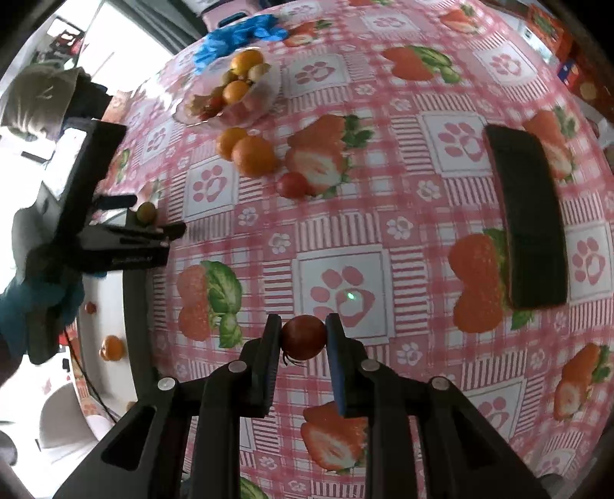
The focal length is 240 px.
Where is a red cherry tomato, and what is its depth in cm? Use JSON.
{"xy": [304, 337], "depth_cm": 11.3}
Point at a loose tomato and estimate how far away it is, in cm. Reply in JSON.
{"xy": [292, 184], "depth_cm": 20.4}
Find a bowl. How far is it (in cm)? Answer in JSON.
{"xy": [264, 100], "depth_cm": 22.1}
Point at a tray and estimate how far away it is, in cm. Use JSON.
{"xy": [134, 326], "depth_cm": 24.8}
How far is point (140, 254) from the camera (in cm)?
19.6
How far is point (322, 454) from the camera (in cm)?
16.8
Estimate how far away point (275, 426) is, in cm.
18.7
